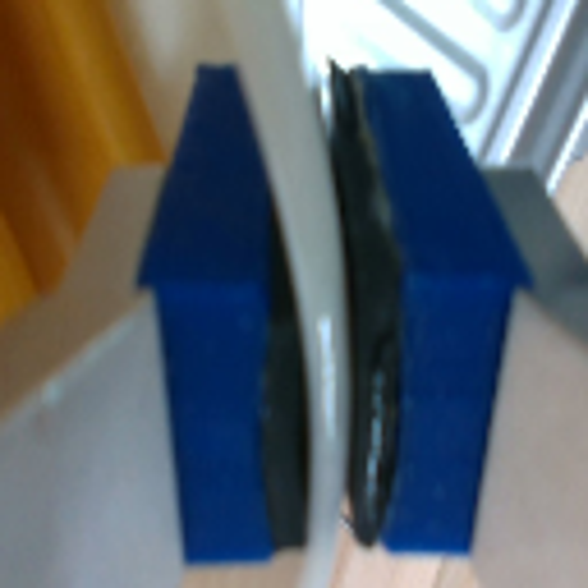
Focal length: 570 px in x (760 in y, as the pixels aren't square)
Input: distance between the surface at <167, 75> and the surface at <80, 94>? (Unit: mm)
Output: Straight line: 33 mm.
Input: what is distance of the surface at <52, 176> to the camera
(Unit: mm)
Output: Looks like 226 mm.
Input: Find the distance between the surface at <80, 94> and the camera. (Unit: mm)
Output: It's 214 mm away.
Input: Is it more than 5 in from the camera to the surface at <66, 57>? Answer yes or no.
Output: Yes
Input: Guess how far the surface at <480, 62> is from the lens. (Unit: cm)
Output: 28.7 cm, roughly.
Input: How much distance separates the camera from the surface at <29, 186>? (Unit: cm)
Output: Somewhere near 22.4 cm.
